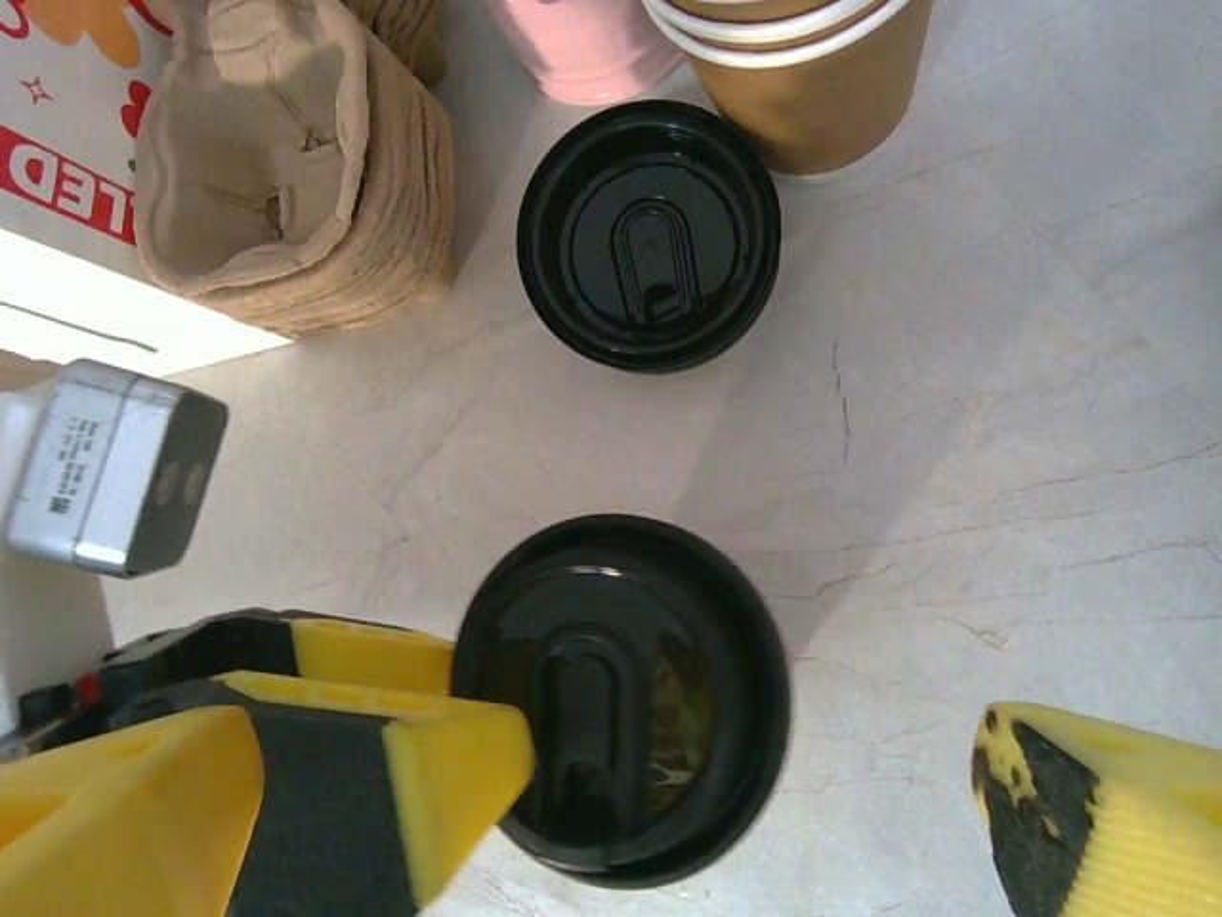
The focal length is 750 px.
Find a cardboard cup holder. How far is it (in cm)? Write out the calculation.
Position in the image: (289, 172)
Endpoints: (132, 169), (453, 169)
Size in the image = 453 − 132 = 321 px
Real size ≈ 12.0 cm
Distance = focal length × real size ÷ size in the image = 750 × 12.0 ÷ 321 = 28.0 cm
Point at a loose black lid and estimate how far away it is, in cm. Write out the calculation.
Position in the image: (650, 234)
Endpoints: (649, 100), (649, 373)
Size in the image = 373 − 100 = 273 px
Real size ≈ 9.1 cm
Distance = focal length × real size ÷ size in the image = 750 × 9.1 ÷ 273 = 25.0 cm
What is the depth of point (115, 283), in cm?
28.1
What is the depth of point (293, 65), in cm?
27.5
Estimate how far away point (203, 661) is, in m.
0.188
